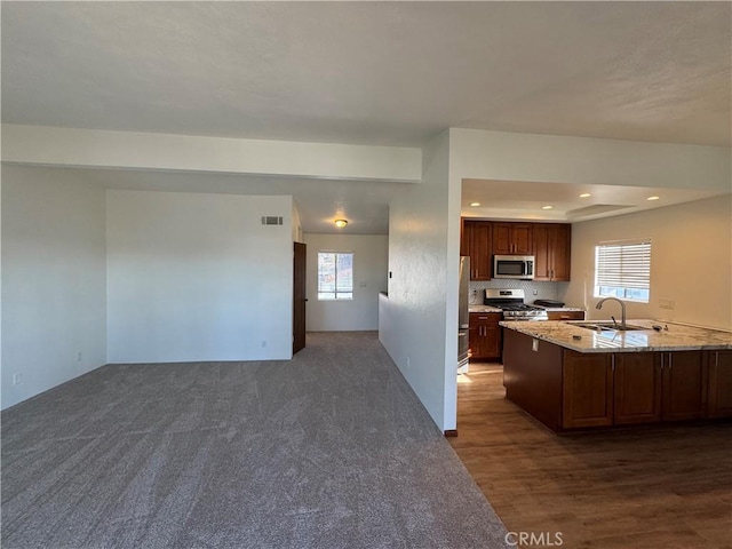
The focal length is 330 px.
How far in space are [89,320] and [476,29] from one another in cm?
557

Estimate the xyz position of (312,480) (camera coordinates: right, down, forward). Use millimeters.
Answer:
(-376, 1461, 2303)

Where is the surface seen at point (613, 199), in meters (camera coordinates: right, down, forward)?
(2.88, -0.87, 3.79)

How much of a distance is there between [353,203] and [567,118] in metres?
3.47

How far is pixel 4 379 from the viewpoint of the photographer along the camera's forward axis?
3303mm

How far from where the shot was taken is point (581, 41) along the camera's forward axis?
173cm

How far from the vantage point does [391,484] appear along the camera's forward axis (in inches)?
89.6

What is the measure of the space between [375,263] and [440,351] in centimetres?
516

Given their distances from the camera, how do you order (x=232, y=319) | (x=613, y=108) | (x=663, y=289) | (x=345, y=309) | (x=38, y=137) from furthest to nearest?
(x=345, y=309) → (x=232, y=319) → (x=663, y=289) → (x=38, y=137) → (x=613, y=108)

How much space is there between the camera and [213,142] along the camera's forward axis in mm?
3260

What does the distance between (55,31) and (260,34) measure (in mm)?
1097

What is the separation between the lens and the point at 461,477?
2.36 metres

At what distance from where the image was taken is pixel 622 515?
2004 millimetres

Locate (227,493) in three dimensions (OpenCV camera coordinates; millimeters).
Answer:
(-926, 1459, 2168)

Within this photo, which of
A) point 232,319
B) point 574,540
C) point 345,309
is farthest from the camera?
point 345,309

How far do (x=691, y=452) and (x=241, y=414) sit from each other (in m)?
4.03

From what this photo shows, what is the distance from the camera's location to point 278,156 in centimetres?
334

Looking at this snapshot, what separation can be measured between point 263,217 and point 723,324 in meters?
5.88

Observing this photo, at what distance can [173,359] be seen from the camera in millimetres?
5090

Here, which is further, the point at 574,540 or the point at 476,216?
the point at 476,216

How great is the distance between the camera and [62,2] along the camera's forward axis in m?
1.53

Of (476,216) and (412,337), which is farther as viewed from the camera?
(476,216)

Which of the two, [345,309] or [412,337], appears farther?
[345,309]
